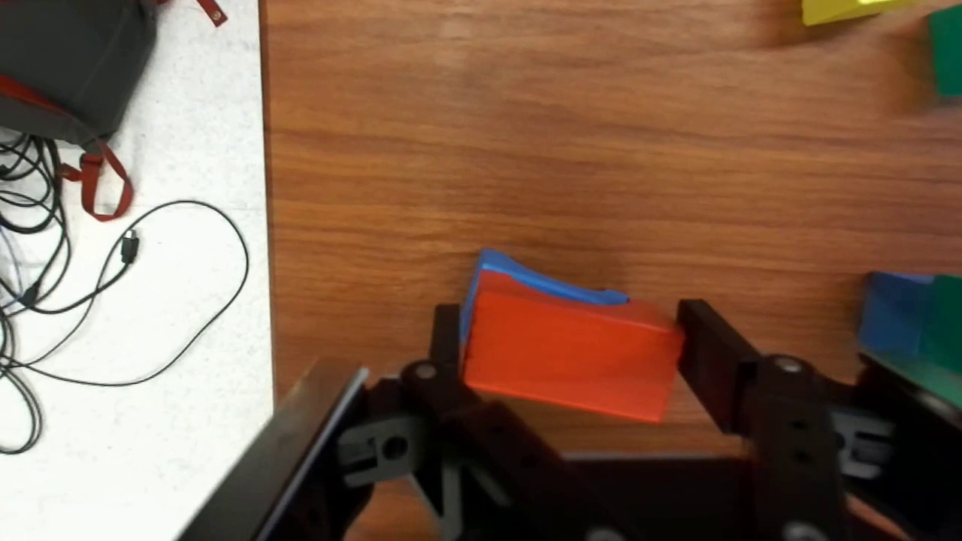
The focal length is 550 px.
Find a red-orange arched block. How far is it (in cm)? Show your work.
Position in the image: (573, 354)
Edge pixels: (471, 327), (677, 369)
Size in the image = sqrt((677 - 471)^2 + (369 - 327)^2) = 210 px
Actual size ≈ 6.0 cm
Distance = focal length * actual size / size in the image = 550 * 6.0 / 210 = 15.7 cm
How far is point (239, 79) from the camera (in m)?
0.97
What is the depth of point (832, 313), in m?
0.21
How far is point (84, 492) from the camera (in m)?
1.16
